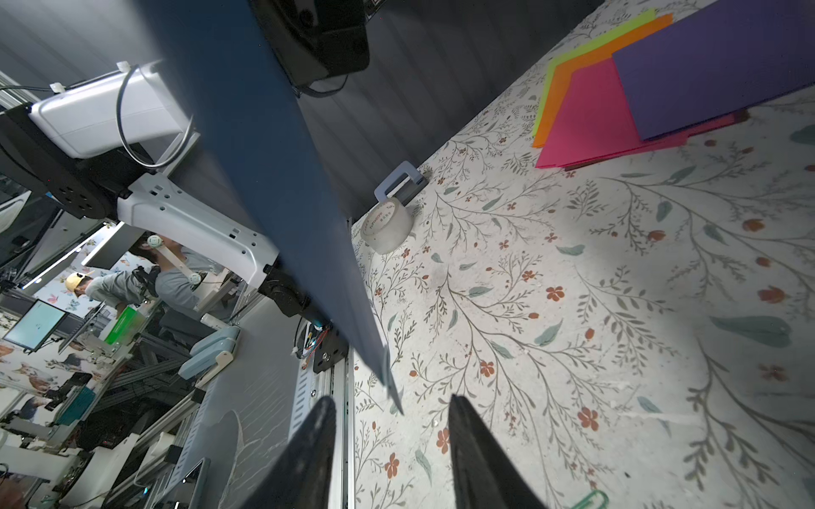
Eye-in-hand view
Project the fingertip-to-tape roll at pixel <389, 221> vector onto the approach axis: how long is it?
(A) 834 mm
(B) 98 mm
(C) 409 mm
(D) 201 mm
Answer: C
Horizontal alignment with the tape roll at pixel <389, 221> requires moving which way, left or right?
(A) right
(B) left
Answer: B
